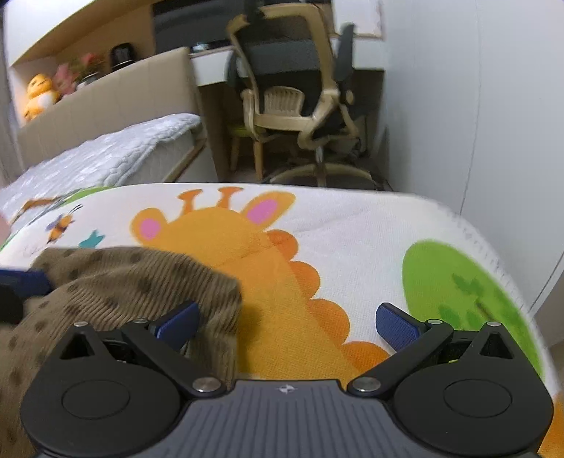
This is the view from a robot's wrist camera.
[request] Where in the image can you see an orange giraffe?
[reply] [239, 242]
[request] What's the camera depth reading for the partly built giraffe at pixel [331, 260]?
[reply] I can't spot any partly built giraffe.
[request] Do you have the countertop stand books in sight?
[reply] No
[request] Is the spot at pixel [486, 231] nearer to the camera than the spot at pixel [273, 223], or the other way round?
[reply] The spot at pixel [273, 223] is closest.
